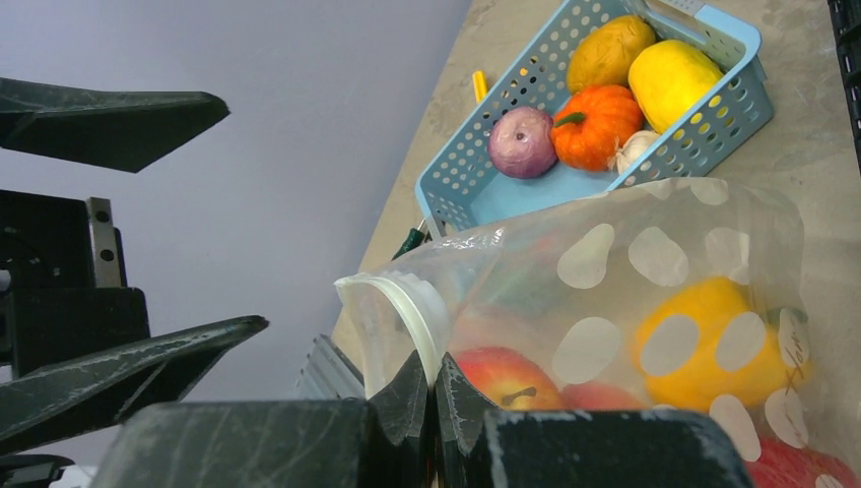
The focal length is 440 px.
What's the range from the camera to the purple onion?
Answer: roughly 457 mm
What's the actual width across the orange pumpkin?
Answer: roughly 83 mm
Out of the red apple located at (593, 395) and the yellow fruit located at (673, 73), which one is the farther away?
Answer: the yellow fruit
